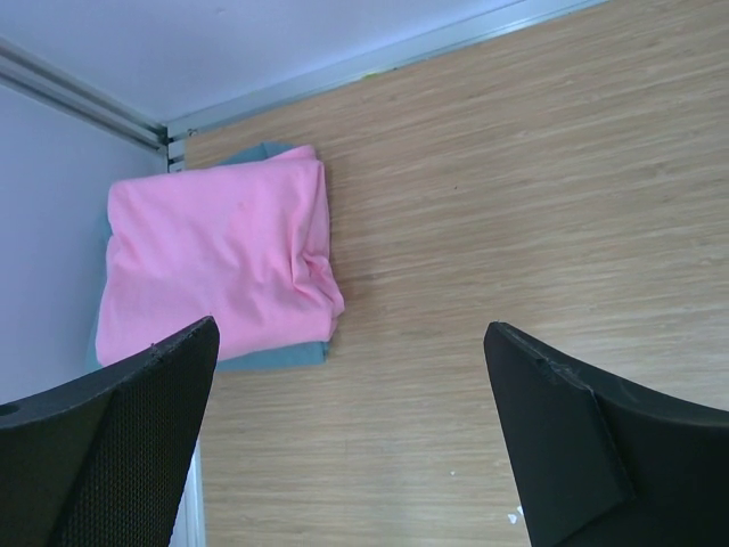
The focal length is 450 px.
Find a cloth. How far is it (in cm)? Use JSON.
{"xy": [188, 244], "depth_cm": 41.8}
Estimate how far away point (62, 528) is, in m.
0.07
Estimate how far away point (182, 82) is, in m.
0.51
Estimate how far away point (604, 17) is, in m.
0.40
